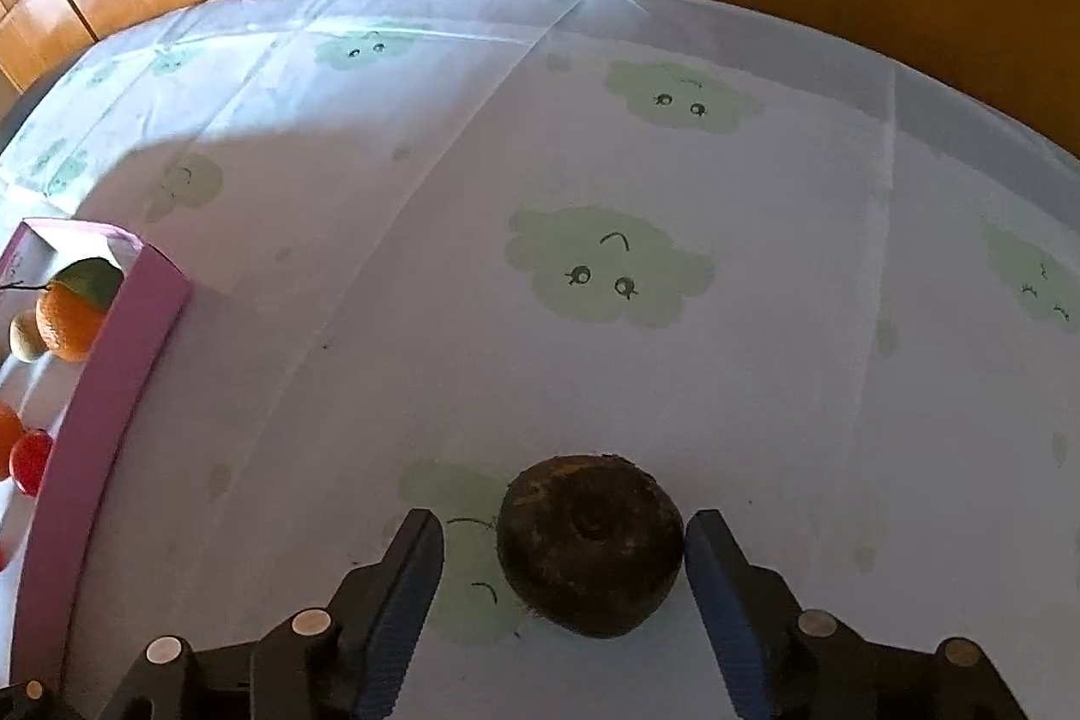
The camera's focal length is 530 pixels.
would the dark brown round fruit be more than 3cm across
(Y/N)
Y
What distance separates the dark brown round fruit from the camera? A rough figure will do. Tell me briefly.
It's 11cm away.
